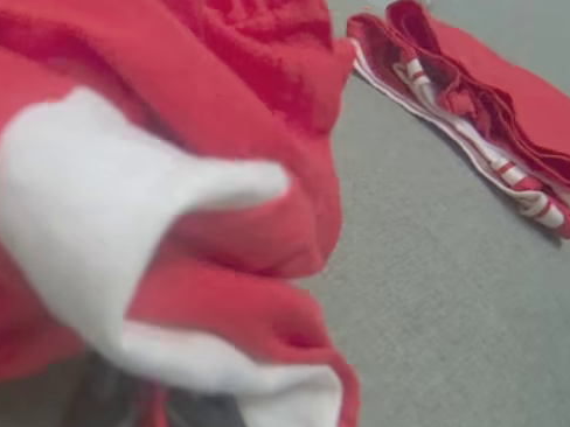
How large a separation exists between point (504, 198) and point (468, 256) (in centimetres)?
8.5

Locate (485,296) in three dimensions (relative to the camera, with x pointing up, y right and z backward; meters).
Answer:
(-0.037, 0.085, -0.272)

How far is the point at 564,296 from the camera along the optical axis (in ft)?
1.04

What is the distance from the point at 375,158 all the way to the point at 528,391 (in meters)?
0.13

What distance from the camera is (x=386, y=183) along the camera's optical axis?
29.9 centimetres

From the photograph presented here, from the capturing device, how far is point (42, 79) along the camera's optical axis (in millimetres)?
75

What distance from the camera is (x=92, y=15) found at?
0.08 metres

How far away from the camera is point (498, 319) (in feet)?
0.87

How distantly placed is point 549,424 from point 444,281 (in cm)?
6.5

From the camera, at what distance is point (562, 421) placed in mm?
242

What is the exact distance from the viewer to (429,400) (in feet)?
0.68

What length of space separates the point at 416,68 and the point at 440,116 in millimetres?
33

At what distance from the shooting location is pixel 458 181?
0.35m

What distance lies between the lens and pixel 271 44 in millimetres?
124

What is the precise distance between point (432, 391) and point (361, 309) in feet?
0.12

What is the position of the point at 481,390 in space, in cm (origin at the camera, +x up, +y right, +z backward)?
(-6.5, 7.1, -22.7)

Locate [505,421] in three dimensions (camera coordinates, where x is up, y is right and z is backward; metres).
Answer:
(-0.075, 0.077, -0.222)
